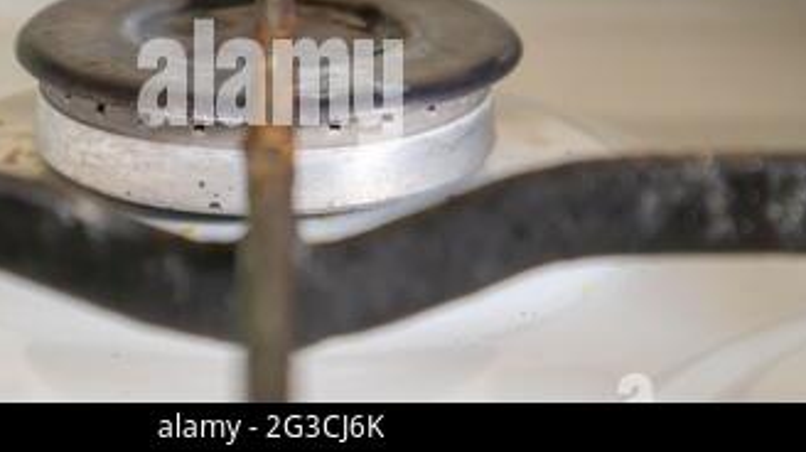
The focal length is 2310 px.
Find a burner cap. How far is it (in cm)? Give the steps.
Position in the image: (215, 155)
Edges: (43, 92), (514, 62)
Span in pixels = √((514 − 43)² + (92 − 62)²) = 472 px
True span ≈ 7.1 cm
Depth = focal length × true span ÷ span in pixels = 2310 × 7.1 ÷ 472 = 34.7 cm
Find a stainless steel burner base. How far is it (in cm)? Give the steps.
Position in the image: (229, 173)
Edges: (47, 163), (485, 158)
Span in pixels = √((485 − 47)² + (163 − 158)²) = 438 px
True span ≈ 6.5 cm
Depth = focal length × true span ÷ span in pixels = 2310 × 6.5 ÷ 438 = 34.3 cm
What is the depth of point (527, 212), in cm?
28.3
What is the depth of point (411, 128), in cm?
34.3
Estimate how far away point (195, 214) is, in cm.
34.3
